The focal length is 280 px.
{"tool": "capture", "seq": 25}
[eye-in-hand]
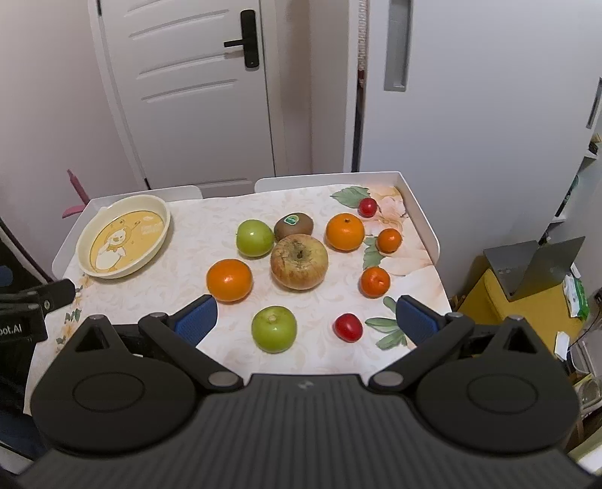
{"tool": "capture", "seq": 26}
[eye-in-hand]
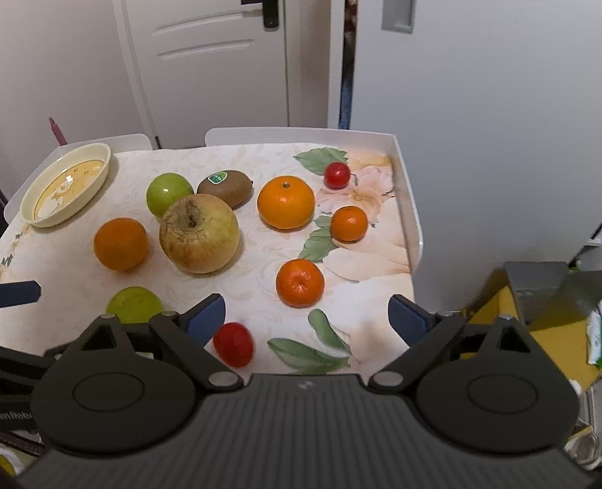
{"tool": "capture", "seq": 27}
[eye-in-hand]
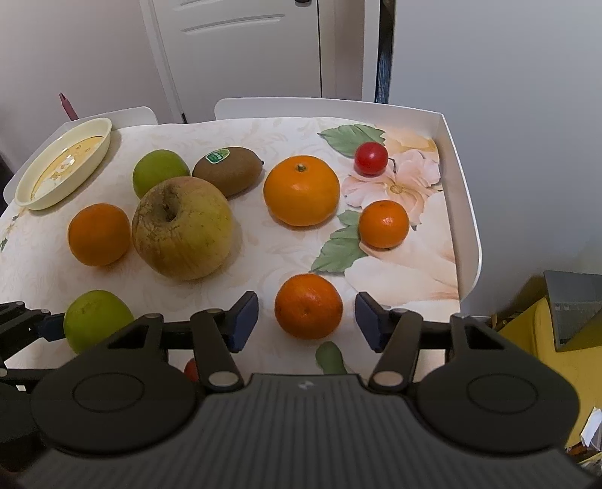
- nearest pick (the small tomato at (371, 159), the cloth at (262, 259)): The cloth.
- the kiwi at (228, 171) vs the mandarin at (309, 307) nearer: The mandarin.
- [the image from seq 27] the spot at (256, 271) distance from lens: 20.0 cm.
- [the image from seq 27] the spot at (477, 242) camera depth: 15.6 cm.
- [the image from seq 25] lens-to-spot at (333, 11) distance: 46.1 cm.
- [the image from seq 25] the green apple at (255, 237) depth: 39.0 cm.
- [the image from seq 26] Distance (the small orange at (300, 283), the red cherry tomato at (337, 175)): 15.6 cm.
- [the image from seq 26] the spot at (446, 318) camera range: 8.6 cm.
